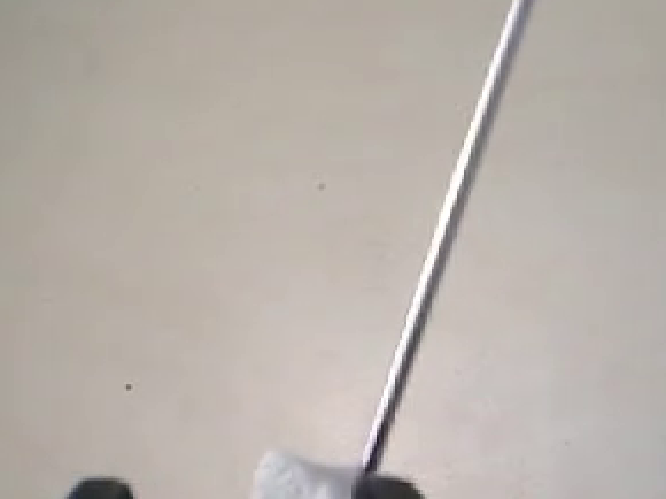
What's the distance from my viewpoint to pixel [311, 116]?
Estimated at 18.9 inches.
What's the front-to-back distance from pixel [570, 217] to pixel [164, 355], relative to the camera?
4.9 inches, approximately.
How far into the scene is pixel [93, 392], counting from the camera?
Maybe 20.7 inches.
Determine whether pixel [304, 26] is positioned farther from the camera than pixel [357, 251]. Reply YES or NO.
YES.
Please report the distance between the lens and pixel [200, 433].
Looks like 18.1 inches.
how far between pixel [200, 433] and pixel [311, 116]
They're about 5.5 inches apart.
